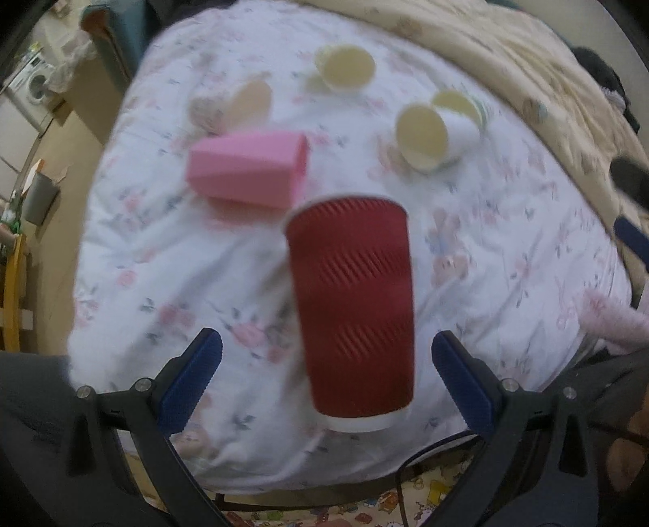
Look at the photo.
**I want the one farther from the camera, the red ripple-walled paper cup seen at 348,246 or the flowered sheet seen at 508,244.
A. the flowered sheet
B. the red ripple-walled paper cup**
A

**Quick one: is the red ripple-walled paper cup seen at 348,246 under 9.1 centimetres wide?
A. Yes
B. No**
A

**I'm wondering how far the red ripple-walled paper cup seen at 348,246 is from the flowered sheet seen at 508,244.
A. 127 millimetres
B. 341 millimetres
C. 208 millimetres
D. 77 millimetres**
C

